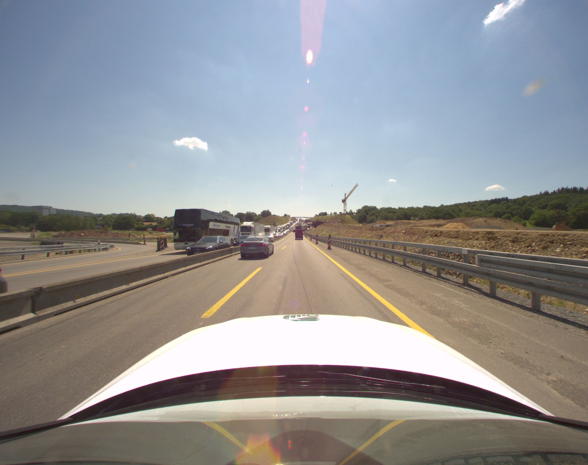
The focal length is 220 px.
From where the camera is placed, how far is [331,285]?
21.3 ft

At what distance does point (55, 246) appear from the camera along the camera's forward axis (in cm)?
1753

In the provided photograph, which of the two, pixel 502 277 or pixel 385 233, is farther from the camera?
pixel 385 233

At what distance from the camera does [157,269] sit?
740cm

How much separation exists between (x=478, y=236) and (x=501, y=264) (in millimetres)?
13659

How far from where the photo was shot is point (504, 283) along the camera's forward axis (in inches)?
199

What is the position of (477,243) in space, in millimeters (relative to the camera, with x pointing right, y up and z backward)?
(12093, -839, -14801)

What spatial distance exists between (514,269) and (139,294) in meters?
8.97

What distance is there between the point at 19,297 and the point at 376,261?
1270 centimetres

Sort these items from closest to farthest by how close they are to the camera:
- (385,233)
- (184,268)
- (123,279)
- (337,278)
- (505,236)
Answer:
(123,279) → (337,278) → (184,268) → (505,236) → (385,233)

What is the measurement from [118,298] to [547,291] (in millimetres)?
9245

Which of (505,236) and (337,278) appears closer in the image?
(337,278)

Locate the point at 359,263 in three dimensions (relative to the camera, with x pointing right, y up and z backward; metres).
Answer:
(3.19, -1.66, -11.38)

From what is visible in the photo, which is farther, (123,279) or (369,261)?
(369,261)

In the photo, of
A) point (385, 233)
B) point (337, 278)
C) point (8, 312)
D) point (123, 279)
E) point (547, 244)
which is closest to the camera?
point (8, 312)

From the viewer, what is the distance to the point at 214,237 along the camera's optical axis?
1647 centimetres

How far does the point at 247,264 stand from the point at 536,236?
15.6 metres

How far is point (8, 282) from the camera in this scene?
169 inches

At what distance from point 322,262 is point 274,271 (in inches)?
154

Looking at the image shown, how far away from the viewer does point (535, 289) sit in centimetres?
439

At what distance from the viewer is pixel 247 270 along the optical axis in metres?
9.64

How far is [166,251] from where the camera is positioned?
932 inches

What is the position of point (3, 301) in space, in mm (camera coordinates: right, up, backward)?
(-4696, -1099, -3502)
